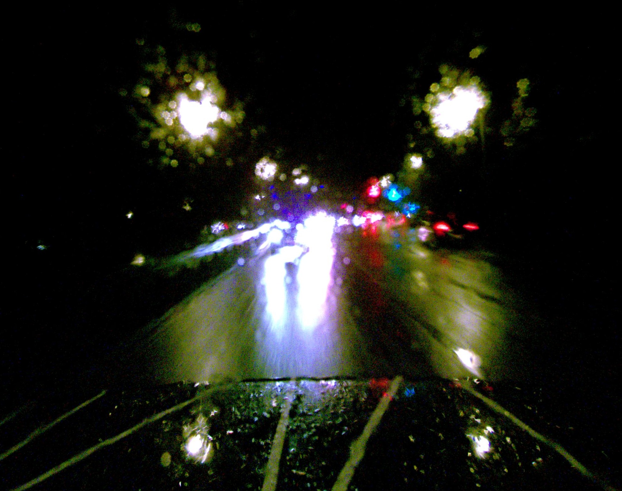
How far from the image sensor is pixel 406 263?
424 inches

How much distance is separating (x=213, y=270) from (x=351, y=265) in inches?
178

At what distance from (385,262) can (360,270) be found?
2.05 meters

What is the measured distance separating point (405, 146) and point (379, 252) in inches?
1162

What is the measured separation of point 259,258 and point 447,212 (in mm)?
31893

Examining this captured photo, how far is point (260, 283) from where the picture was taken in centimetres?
792

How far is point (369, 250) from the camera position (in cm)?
1479

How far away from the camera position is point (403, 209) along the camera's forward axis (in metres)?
57.0

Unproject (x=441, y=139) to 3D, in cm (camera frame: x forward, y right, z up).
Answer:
(3230, 1343, 1096)

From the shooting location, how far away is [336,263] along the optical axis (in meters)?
11.2

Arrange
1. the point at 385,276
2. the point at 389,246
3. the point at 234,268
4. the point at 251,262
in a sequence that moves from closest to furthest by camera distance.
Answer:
1. the point at 385,276
2. the point at 234,268
3. the point at 251,262
4. the point at 389,246

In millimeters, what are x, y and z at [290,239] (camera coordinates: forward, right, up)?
(13520, -878, 250)

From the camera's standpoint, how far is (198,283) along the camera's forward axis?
7.29 m

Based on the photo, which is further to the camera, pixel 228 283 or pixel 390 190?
pixel 390 190

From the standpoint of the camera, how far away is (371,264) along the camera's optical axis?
35.7 ft

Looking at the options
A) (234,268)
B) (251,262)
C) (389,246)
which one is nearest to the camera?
(234,268)

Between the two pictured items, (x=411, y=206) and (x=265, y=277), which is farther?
(x=411, y=206)

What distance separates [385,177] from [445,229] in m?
45.7

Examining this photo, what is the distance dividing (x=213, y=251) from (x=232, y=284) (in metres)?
1.66

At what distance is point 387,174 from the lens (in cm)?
5674

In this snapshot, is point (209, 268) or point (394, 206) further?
point (394, 206)

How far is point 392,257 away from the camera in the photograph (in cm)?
1236

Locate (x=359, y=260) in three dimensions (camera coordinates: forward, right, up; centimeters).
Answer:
(1176, 177, -54)
